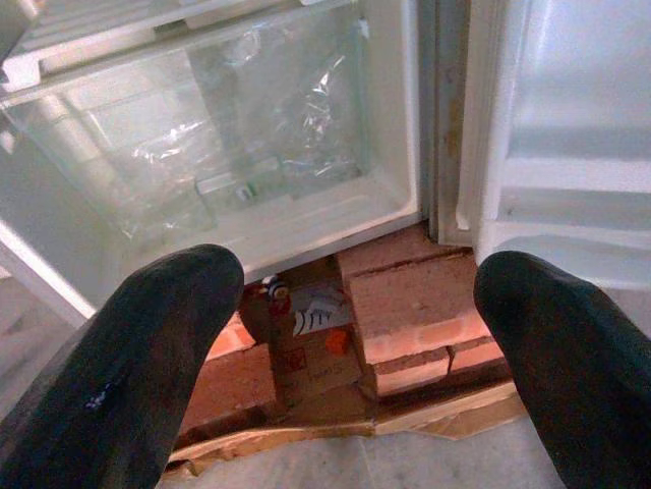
- Which is nearer in depth, the spot at <239, 199> or the spot at <547, 197>?
- It looks like the spot at <547, 197> is nearer.
- At what distance from the camera does the spot at <347, 209> appear?
- It's 51.0 centimetres away.
- From the camera, how far is the spot at <566, 256>?
- It's about 32.3 centimetres away.
- Which has more distance from the camera: the spot at <233, 88> or the spot at <118, 32>?
- The spot at <233, 88> is farther.
- what's the real distance the spot at <566, 256> to the spot at <547, 197>
- I'd say 5.6 centimetres.
- Estimate the distance from the camera to the spot at <389, 156>.
- I'd estimate 48.6 centimetres.
